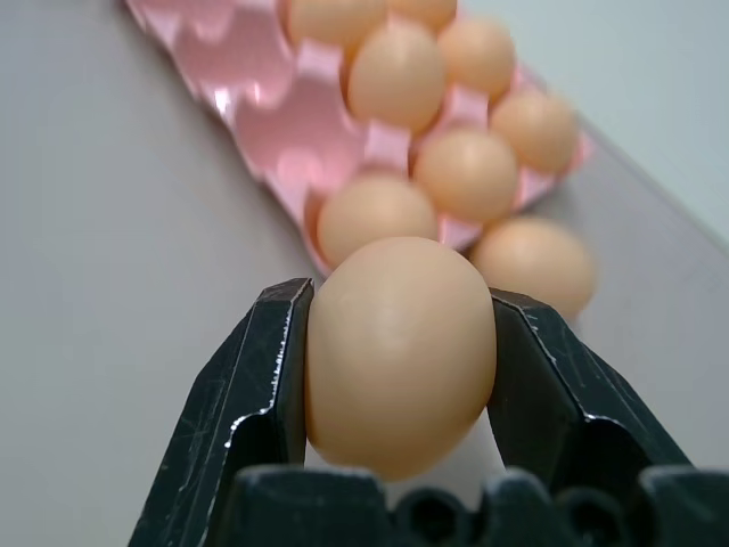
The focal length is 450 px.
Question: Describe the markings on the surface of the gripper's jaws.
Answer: pale scratches and scuffs

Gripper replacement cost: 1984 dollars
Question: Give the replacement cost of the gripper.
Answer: 1984 dollars

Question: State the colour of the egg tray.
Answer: The egg tray is pink.

Question: what depth is the loose egg at 400,354 at
Answer: 8 cm

Question: Checking: how far is the surface at 197,390 from my camera right now?
Answer: 6 cm

Question: In the actual world, the surface at 429,291 is how far from the surface at 276,166?
Answer: 12 cm

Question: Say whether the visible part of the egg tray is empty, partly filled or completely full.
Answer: partly filled

